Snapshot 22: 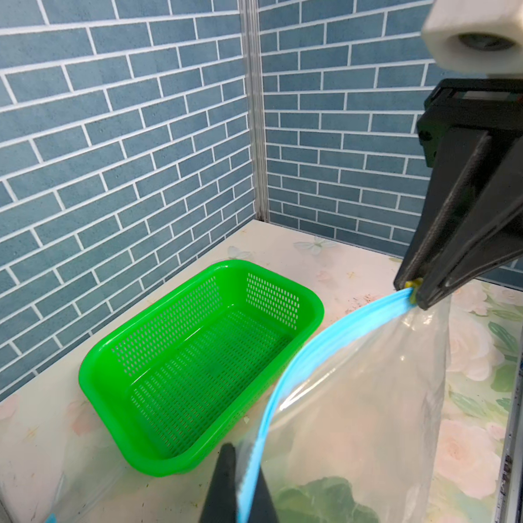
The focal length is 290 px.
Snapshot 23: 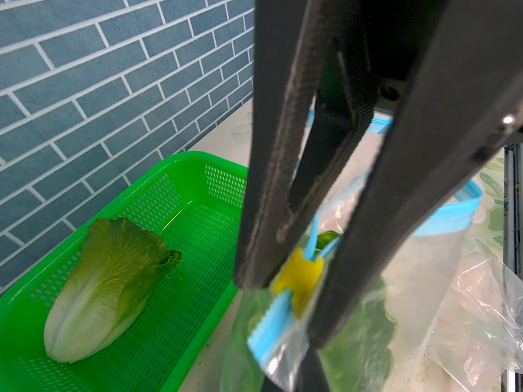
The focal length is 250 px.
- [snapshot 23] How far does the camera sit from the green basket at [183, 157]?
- 47.9 centimeters
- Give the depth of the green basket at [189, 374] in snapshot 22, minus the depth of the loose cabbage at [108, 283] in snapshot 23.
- 20.6 centimeters
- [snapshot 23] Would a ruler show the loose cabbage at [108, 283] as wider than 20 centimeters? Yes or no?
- no
